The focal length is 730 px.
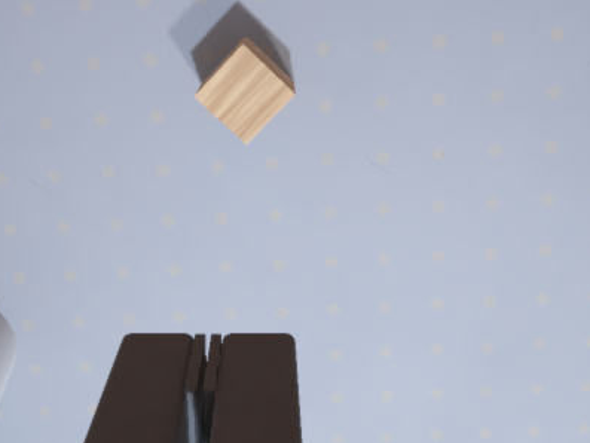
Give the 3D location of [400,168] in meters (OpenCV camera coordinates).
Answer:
(0.051, -0.026, 0.357)

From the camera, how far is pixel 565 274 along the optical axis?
37.8cm

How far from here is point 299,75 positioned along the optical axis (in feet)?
1.113

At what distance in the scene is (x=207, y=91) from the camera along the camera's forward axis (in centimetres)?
31.0

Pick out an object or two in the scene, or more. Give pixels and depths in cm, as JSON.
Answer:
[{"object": "cube", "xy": [245, 91], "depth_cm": 31.0}]

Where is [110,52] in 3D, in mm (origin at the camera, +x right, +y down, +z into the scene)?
(-86, -79, 334)

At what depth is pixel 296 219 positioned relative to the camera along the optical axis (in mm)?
365

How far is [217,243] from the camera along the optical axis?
0.368m

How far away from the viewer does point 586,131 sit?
0.352 m

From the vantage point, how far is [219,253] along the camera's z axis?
370 mm

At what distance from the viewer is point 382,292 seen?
14.96 inches

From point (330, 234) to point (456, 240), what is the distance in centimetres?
6.4
